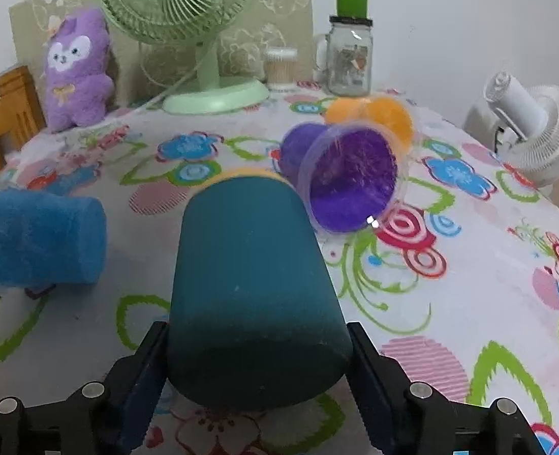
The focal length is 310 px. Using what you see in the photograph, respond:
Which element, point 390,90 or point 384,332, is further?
point 390,90

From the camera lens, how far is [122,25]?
314mm

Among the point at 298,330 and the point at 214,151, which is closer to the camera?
the point at 298,330

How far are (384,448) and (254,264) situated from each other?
7.1 centimetres

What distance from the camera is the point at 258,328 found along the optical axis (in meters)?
0.09

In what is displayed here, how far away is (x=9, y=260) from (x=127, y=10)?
337mm

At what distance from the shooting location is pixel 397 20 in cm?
53.2

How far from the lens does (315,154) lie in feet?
0.55

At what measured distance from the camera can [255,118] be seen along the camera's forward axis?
1.297 ft

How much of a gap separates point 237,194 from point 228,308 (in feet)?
0.22

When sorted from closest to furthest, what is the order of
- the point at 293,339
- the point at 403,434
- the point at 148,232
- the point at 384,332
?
the point at 403,434 → the point at 293,339 → the point at 384,332 → the point at 148,232

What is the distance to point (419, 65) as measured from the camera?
605 millimetres

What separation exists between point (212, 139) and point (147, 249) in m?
0.18

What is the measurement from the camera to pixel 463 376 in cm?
12.4

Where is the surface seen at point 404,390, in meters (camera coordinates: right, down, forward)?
(0.036, 0.045, 0.074)

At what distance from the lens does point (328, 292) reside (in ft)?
0.34

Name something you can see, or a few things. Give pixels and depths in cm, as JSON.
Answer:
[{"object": "dark teal cup", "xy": [255, 285], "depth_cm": 9.5}, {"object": "purple cup", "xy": [346, 179], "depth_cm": 22.6}, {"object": "orange cup", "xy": [376, 113], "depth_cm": 25.4}]

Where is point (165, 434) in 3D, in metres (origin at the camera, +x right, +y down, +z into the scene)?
(-0.047, 0.087, 0.105)
